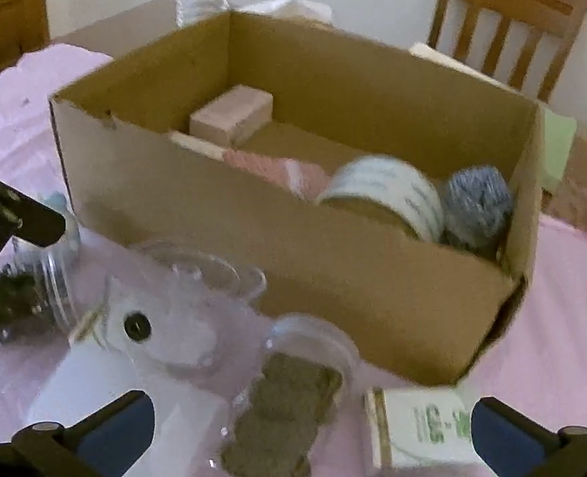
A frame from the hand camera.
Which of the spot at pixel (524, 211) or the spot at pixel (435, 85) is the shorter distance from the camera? the spot at pixel (524, 211)
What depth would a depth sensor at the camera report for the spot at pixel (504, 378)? 278 millimeters
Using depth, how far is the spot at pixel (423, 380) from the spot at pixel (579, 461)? 202 millimeters
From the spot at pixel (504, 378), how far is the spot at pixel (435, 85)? 231 millimeters
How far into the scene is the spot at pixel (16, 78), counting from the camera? 519 millimeters
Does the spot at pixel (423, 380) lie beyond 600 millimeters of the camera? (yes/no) no
